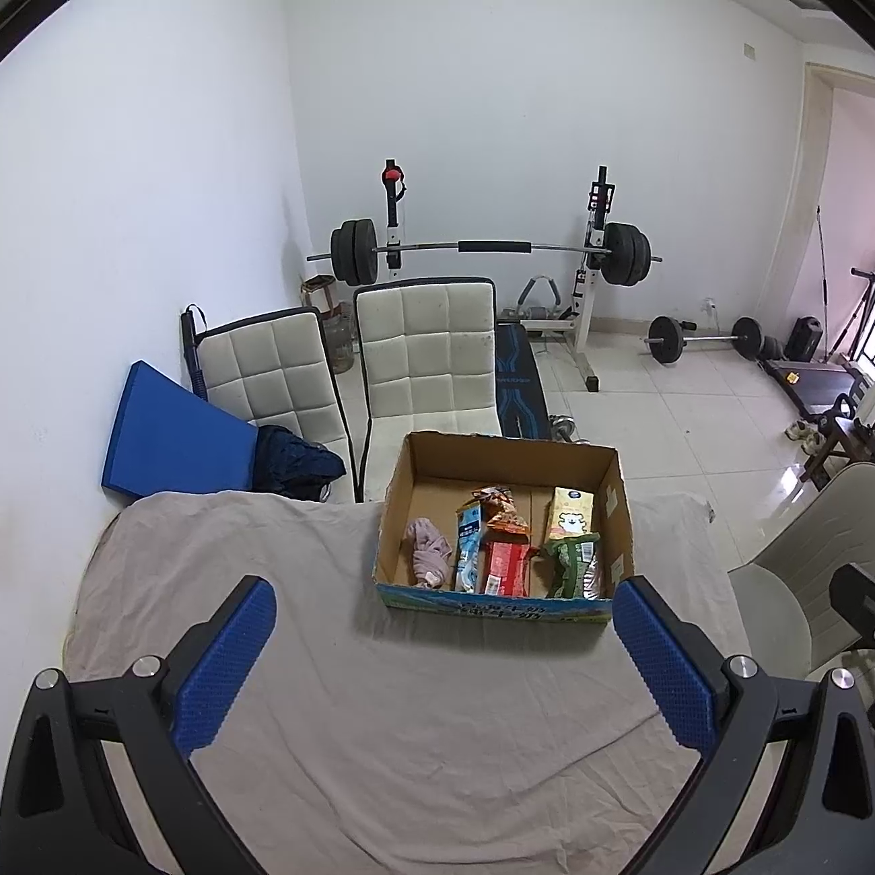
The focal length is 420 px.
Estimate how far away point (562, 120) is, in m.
1.483
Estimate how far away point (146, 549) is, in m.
0.615
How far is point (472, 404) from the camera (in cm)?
131.8
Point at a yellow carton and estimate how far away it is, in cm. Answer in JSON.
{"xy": [569, 511], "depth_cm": 62.2}
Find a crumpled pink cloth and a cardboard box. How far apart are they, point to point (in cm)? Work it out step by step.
Crumpled pink cloth: pixel (428, 552), depth ≈ 59.5 cm
Cardboard box: pixel (509, 465), depth ≈ 68.7 cm
Difference across the image ≈ 18.2 cm
Depth difference = 68.7 − 59.5 = 9.2 cm
Total distance = √(difference across the image² + depth difference²) = √(18.2² + 9.2²) = 20.4 cm
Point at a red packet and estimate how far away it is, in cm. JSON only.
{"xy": [504, 569], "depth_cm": 59.7}
